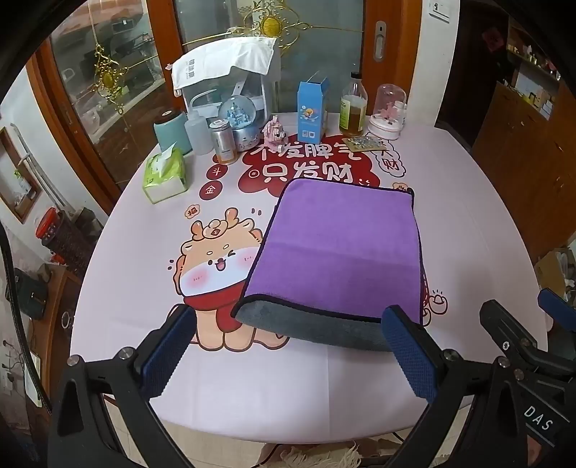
depth at the folded towel at pixel (342, 248): 14.7 inches.
measured depth of the tissue pack at pixel (165, 175): 17.2 inches.
the point at (182, 394) depth estimate: 9.9 inches.
the point at (173, 193) depth: 18.4 inches.
the point at (394, 139) camera distance: 22.7 inches.
measured distance the tissue pack at pixel (165, 175) to the folded towel at pixel (342, 248): 16.3 inches.
